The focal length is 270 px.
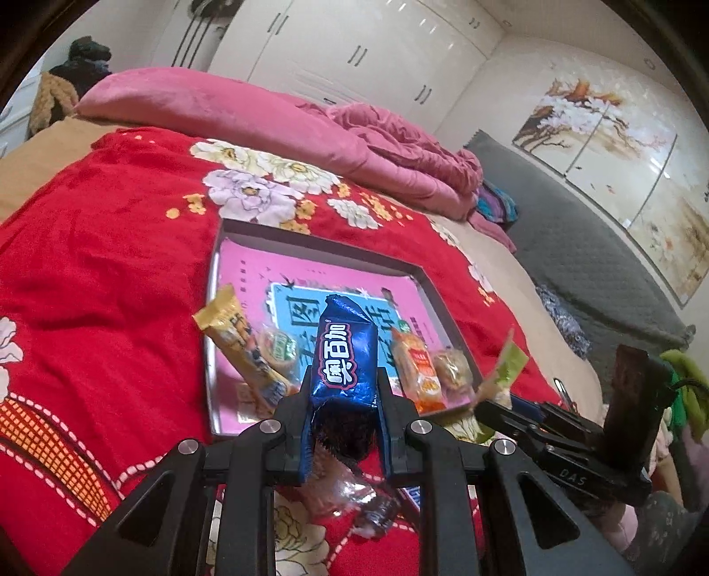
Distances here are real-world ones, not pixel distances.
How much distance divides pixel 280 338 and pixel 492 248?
3.895 ft

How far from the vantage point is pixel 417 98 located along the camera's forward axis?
2136 mm

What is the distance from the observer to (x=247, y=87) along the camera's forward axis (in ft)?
1.624

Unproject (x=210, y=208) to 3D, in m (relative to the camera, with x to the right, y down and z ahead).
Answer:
(-0.178, -0.123, 0.306)

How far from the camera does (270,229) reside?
0.297 meters

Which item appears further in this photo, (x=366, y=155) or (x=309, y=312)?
(x=366, y=155)

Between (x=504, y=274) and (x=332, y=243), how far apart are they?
818mm

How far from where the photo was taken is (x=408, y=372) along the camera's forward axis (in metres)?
0.265

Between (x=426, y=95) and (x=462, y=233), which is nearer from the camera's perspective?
(x=462, y=233)

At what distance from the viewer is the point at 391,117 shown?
87.5 cm

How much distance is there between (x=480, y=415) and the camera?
0.585ft

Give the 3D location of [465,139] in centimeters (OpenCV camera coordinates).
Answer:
(112.0, -157.9, 211.2)

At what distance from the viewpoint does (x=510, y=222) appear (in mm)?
1477

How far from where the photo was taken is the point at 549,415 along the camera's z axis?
0.591 ft

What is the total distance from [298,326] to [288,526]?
17.8 cm

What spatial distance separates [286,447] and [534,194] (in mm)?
1961

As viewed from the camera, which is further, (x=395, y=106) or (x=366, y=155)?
(x=395, y=106)

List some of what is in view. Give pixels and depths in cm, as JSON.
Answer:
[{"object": "orange wrapped snack", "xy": [419, 367], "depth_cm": 27.0}, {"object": "yellow stick-shaped wrapper", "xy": [239, 341], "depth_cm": 15.4}]
